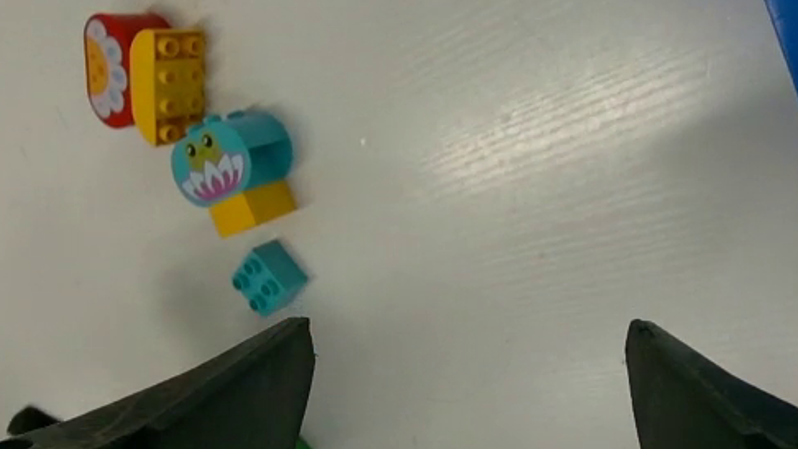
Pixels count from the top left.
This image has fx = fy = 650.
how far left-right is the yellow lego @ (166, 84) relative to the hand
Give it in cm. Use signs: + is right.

-17.2

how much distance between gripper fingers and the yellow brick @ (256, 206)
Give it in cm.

23.2

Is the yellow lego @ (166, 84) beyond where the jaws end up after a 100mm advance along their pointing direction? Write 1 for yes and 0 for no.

1

